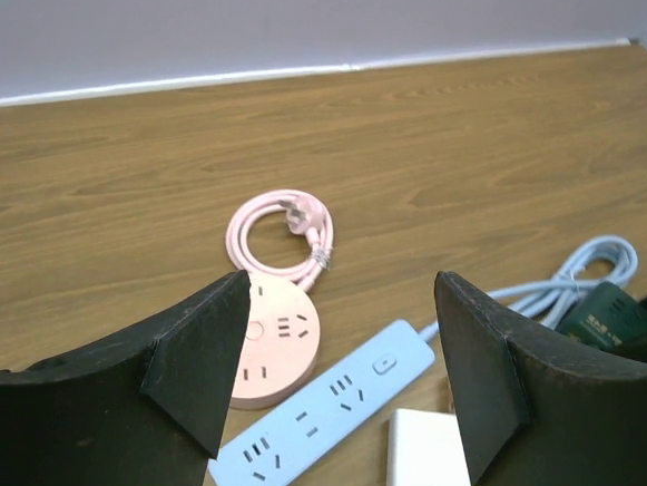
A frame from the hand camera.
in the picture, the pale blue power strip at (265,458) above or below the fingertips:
below
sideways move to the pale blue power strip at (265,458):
0.05 m left
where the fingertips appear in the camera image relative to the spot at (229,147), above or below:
below
